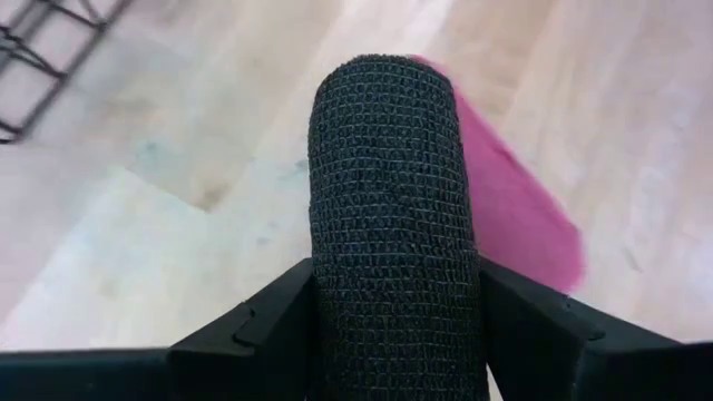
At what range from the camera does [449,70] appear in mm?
182

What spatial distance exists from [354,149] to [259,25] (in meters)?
0.125

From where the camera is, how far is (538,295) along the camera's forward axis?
0.248 ft

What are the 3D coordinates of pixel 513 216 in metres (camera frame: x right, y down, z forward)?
(0.073, 0.006, 0.171)

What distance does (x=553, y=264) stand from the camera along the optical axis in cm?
16.9

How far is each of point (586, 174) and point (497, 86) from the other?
0.205 ft

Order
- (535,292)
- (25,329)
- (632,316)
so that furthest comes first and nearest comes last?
(632,316) > (25,329) > (535,292)

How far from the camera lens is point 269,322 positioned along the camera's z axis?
66 millimetres

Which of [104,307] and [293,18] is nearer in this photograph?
[104,307]

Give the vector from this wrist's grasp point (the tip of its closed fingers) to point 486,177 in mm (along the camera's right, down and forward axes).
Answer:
(51, -32, 63)

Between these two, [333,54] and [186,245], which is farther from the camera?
[333,54]

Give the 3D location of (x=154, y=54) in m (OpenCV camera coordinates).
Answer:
(-0.097, -0.072, 0.170)

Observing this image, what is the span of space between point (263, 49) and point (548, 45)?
0.486ft

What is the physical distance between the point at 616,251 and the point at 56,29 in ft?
0.934

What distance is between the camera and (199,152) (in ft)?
0.539

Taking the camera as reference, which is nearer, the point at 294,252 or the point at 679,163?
the point at 294,252

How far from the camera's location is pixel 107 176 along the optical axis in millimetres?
159

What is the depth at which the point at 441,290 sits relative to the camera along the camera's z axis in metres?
0.083

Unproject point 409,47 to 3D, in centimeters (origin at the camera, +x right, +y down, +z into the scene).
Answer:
(2.5, -8.0, 18.2)

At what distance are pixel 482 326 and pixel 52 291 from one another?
169mm

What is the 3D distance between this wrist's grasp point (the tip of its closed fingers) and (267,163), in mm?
86

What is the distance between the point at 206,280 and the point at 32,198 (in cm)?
8.3

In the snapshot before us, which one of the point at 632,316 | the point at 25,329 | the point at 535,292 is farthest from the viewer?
the point at 632,316

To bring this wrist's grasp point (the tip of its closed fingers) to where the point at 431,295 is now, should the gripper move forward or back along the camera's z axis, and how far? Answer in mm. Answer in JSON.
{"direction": "back", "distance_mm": 28}

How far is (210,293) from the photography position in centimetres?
15.5

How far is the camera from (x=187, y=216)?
159 mm

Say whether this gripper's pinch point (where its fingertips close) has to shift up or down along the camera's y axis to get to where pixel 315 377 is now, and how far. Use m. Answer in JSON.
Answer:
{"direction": "down", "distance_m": 0.022}
